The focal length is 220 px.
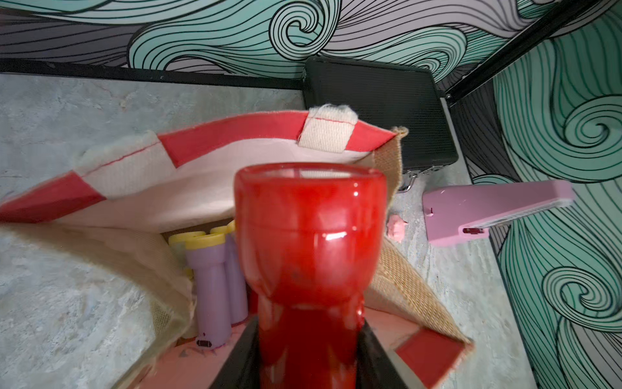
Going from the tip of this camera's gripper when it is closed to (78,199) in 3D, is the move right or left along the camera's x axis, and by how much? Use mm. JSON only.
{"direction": "left", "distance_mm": 117}

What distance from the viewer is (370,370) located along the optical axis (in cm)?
6.8

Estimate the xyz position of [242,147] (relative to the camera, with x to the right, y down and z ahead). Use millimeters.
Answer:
(-46, -34, 154)

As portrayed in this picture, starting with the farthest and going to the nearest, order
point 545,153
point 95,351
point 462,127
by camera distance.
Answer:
point 462,127
point 545,153
point 95,351

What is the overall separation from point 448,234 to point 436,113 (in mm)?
238

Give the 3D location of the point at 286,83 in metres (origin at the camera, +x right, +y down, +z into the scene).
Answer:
(-0.042, -0.222, 0.452)

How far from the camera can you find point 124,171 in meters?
0.116

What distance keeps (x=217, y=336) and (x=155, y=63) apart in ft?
1.341

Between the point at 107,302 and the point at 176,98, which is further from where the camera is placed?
the point at 176,98

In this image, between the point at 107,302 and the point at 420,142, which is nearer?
the point at 107,302

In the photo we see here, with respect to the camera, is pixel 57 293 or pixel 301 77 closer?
pixel 57 293

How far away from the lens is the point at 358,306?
7.1 cm

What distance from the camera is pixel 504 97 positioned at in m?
0.520

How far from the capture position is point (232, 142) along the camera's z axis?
146 mm

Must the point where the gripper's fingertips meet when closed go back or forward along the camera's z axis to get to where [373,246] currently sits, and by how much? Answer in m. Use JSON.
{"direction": "back", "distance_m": 0.029}

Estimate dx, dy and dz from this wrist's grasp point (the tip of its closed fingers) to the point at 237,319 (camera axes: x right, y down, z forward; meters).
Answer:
(-0.088, 0.095, 0.184)

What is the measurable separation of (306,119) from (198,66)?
0.348 meters

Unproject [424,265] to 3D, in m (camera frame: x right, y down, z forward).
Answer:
(0.237, 0.127, 0.436)

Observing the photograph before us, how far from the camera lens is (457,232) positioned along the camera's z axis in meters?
0.408

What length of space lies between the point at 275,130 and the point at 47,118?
372 mm

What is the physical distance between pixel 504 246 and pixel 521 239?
0.042 m

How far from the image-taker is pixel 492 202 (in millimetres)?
359

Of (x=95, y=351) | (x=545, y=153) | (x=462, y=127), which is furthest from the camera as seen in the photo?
(x=462, y=127)

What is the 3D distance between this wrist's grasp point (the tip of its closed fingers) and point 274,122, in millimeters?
113

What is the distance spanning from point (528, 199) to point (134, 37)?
620mm

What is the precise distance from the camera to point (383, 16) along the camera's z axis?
1.253ft

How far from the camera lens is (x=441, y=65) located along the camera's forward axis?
52.1 centimetres
